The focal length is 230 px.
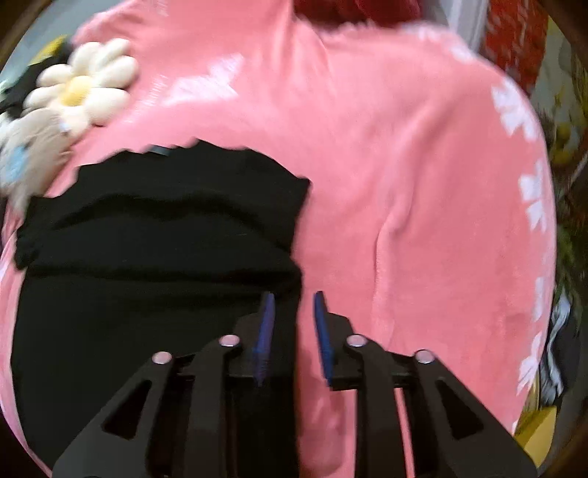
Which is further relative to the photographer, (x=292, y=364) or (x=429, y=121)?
(x=429, y=121)

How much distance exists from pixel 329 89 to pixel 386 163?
0.262 meters

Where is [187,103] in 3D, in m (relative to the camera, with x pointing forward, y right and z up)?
(0.432, -0.259, 0.326)

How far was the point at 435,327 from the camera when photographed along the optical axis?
19.3 cm

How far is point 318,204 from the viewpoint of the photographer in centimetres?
25.7

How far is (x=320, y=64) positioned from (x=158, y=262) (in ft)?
1.935

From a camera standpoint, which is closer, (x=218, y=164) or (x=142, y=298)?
(x=142, y=298)

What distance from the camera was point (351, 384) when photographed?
0.219 feet

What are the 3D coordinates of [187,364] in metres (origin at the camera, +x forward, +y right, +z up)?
(0.068, -0.040, -0.046)

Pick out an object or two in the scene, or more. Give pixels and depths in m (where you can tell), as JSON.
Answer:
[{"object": "shirt", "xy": [146, 265], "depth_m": 0.146}, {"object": "daisy plush", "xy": [83, 86]}]

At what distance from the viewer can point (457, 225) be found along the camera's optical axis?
9.36 inches

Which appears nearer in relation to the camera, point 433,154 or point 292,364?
point 292,364

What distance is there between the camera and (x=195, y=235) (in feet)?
0.572

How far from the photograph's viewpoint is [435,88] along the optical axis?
0.235 m

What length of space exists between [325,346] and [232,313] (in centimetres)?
9.0

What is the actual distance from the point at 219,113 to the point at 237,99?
9.2cm

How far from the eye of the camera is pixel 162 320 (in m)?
0.137

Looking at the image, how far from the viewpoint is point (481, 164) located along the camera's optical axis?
0.224 metres
